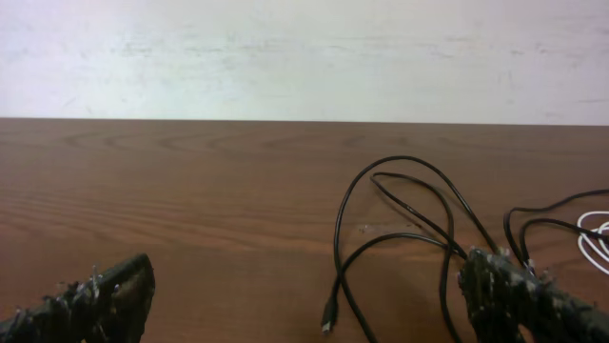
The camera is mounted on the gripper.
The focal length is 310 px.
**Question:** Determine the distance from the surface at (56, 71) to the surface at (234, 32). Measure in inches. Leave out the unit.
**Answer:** 15.4

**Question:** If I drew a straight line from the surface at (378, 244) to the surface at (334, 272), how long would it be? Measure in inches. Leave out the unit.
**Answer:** 2.4

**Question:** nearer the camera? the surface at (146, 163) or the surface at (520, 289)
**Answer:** surface at (520, 289)

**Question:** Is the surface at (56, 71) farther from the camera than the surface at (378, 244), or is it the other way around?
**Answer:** surface at (56, 71)

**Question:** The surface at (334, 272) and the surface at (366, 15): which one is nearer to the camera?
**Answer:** surface at (334, 272)

